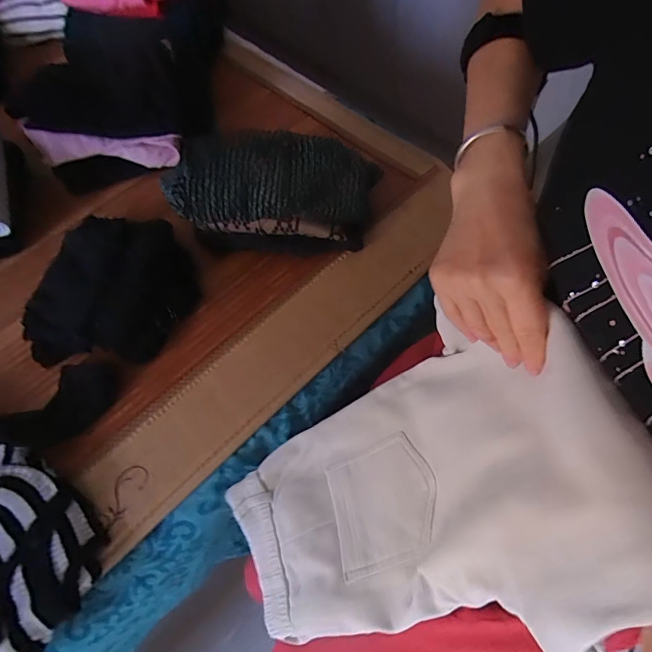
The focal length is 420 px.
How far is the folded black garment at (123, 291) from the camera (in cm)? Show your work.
Endpoints: (27, 301), (200, 301)
Actual size ≈ 24.8 cm
Size in the image = 200 − 27 = 173 px
Depth = focal length × actual size ÷ size in the image = 420 × 24.8 ÷ 173 = 60.2 cm
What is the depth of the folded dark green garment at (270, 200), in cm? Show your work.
Endpoints: (160, 178), (377, 183)
Actual size ≈ 32.0 cm
Size in the image = √((377 − 160)² + (183 − 178)²) = 217 px
Depth = focal length × actual size ÷ size in the image = 420 × 32.0 ÷ 217 = 61.9 cm
